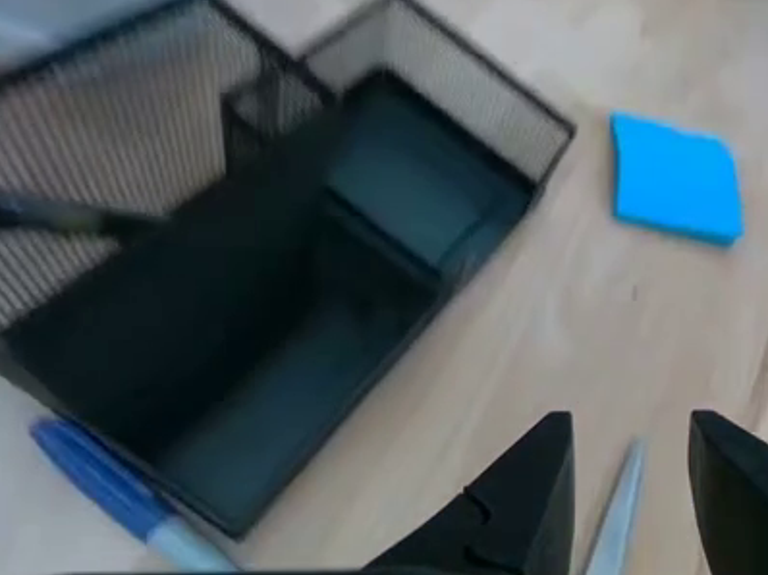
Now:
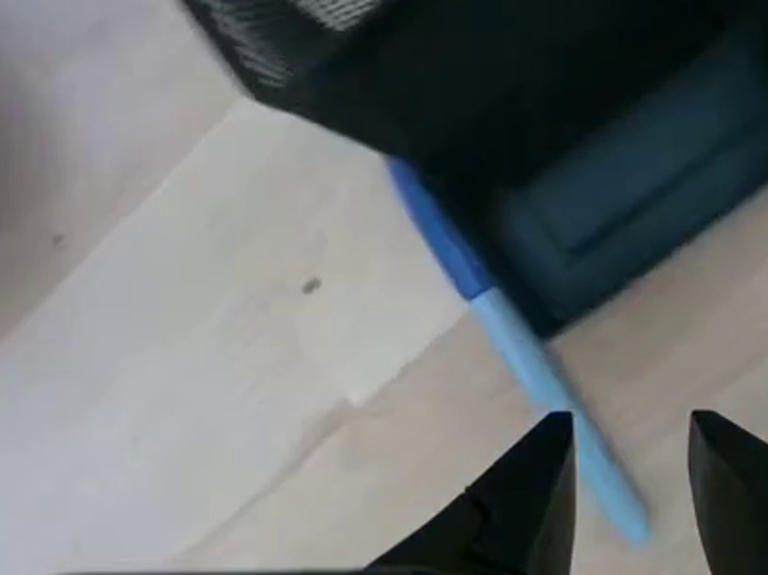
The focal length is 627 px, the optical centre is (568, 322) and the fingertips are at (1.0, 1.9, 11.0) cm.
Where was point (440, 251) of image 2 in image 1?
[99, 496]
